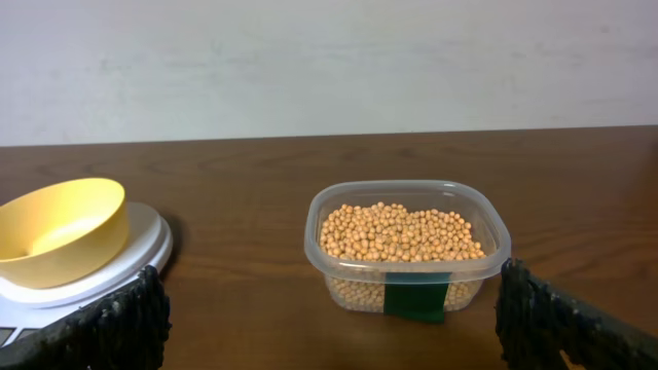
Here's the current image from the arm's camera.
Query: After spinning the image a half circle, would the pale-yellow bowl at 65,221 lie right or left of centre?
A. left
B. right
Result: B
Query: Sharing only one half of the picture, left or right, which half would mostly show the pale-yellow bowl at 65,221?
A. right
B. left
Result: B
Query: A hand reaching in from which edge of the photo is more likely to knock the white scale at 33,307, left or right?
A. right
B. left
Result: B
